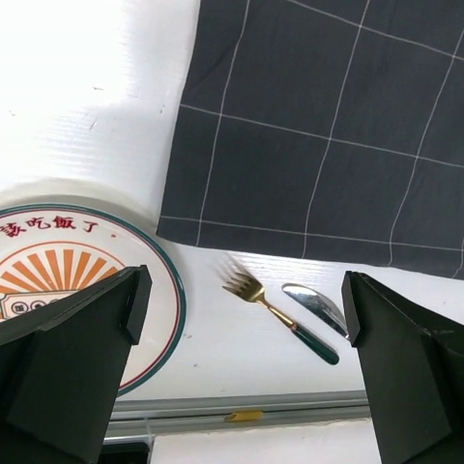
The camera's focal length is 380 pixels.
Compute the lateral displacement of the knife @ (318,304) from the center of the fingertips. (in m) Seen from the wrist camera, the knife @ (318,304) is offset from the fingertips by 0.068 meters right.
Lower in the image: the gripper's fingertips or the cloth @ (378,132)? The gripper's fingertips are lower in the image.
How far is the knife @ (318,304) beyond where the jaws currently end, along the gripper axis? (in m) Measured along the approach axis, the fingertips are short of the knife @ (318,304) by 0.119 meters.
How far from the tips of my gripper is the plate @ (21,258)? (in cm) The gap between the jaw tips and the plate @ (21,258) is about 23.5 centimeters.
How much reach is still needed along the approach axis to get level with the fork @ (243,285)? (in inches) Looking down the gripper's axis, the fingertips are behind the fork @ (243,285) by 4.5 inches.
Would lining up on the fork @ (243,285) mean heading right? No
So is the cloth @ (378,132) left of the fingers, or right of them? Relative to my fingers, the cloth @ (378,132) is on my right.
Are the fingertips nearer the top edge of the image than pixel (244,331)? Yes.
